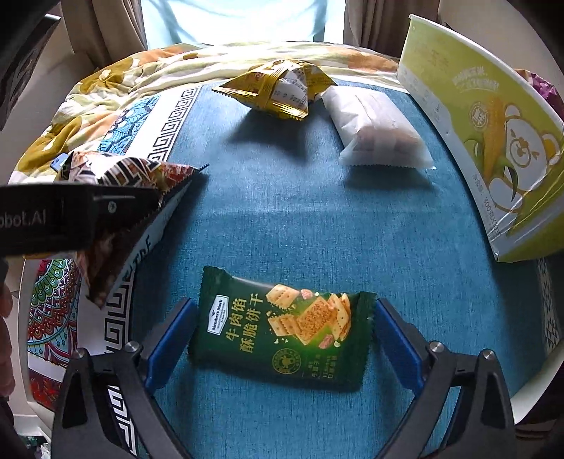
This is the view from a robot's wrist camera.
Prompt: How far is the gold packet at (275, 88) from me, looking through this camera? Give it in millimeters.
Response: 139

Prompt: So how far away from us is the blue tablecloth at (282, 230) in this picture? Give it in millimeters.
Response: 128

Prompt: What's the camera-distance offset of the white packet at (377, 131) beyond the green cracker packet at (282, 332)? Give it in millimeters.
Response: 30

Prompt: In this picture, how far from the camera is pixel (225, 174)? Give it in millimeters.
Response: 146

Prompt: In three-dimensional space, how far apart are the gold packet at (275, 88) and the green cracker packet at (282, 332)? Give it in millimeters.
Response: 167

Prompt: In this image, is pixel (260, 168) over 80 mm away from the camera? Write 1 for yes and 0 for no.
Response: 1

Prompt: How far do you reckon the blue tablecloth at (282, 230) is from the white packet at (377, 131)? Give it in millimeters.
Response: 95

